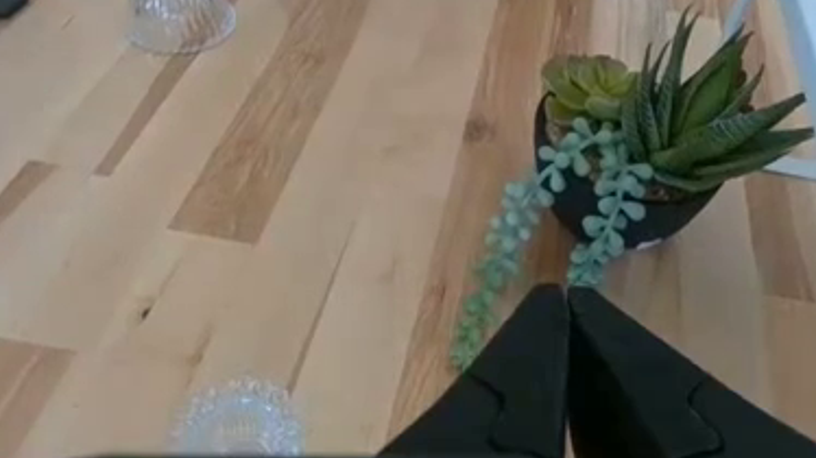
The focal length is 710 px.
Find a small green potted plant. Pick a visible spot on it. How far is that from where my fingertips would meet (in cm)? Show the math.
Where the fingertips would meet: pixel (568, 316), depth ≈ 10.9 cm
Small green potted plant: pixel (644, 136), depth ≈ 32.5 cm
Forward = object depth - fingertip depth = 32.5 - 10.9 = 21.6 cm
Right of the fingertips ≈ 5.6 cm
Down from the fingertips ≈ -4.5 cm
Straight-line distance = √(forward² + right² + down²) = √(21.6² + 5.6² + (-4.5)²) = 22.8 cm
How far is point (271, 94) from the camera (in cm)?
43.0
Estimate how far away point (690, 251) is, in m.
0.389
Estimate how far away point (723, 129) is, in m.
0.305
